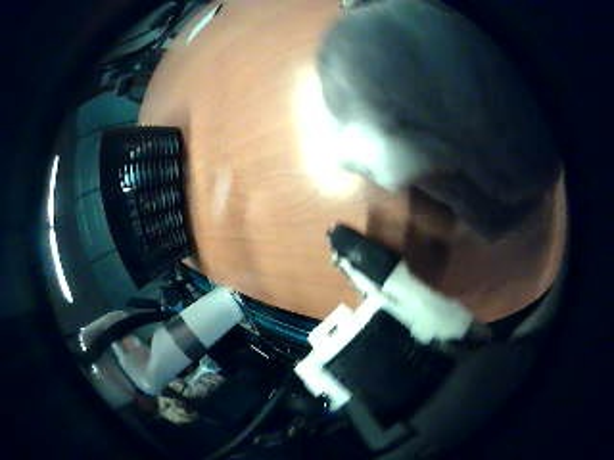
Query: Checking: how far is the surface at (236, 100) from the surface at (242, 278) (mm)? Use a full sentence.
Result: As the crow flies, the surface at (236, 100) to the surface at (242, 278) is 208 mm.
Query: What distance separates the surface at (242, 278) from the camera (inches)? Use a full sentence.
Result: The range from the camera to the surface at (242, 278) is 7.2 in.
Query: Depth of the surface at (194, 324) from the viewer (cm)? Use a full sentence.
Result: In camera coordinates, the surface at (194, 324) has a depth of 19.7 cm.
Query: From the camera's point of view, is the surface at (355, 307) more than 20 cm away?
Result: no
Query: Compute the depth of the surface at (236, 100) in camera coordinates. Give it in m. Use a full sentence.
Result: The z-distance from the camera to the surface at (236, 100) is 0.098 m.
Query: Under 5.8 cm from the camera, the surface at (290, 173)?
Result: no
